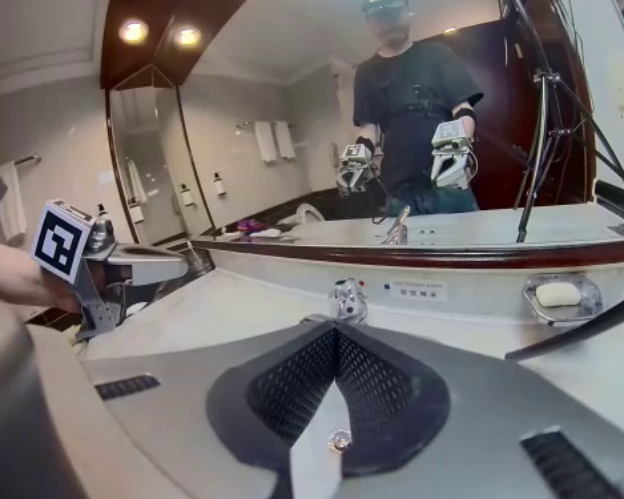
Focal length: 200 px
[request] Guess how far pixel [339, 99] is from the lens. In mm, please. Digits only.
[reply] 1518
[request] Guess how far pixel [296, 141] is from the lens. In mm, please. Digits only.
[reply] 1902
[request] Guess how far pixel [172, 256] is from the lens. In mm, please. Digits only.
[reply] 242
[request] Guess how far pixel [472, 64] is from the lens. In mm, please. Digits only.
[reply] 628
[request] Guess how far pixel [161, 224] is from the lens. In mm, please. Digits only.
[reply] 1233
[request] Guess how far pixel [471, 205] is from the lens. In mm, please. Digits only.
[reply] 658
